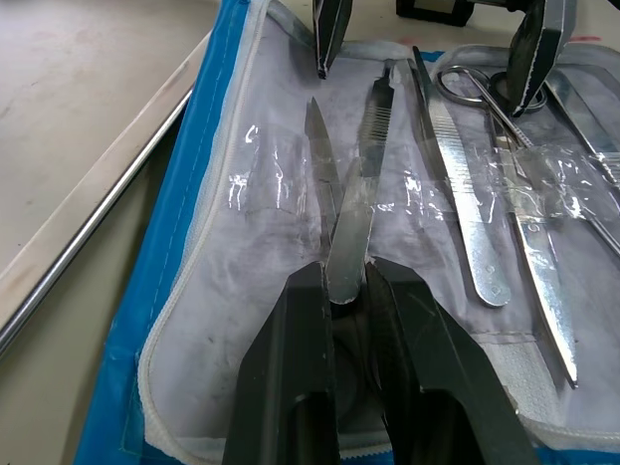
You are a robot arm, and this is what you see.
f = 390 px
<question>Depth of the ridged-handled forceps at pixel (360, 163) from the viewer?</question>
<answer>5.1 inches</answer>
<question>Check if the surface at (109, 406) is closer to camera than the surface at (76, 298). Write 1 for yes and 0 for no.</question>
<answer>1</answer>
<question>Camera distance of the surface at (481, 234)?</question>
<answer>4.5 inches</answer>
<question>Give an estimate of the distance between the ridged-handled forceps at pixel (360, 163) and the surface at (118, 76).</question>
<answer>5.0 inches</answer>
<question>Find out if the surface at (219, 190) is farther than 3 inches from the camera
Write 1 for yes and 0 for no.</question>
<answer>1</answer>
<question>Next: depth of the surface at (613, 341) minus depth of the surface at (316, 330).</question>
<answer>1.3 inches</answer>
